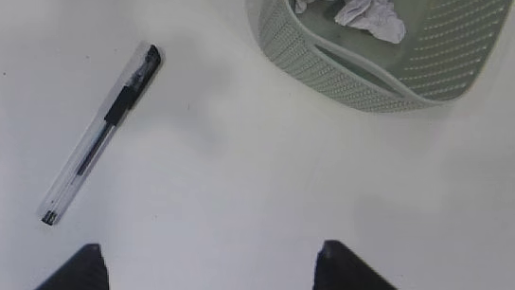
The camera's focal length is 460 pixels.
How long is the pen @ (99, 133), as best you can tell? [mm] Just the number.
=> 151
Need depth of the basket @ (355, 81) from the camera. [mm] Just the number.
=> 310
Planning a pinch grasp on the pen @ (99, 133): how wide is it? [mm] Just the number.
=> 18
depth of the pen @ (99, 133)
[mm] Just the number.
=> 339
